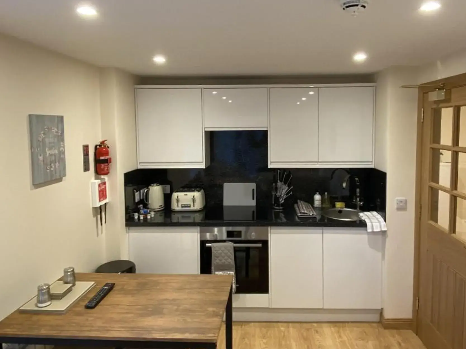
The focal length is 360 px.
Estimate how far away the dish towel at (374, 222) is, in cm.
308.2
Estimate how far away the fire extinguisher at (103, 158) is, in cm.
279.9
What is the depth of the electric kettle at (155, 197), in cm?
347.3
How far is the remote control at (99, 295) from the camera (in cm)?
192.6
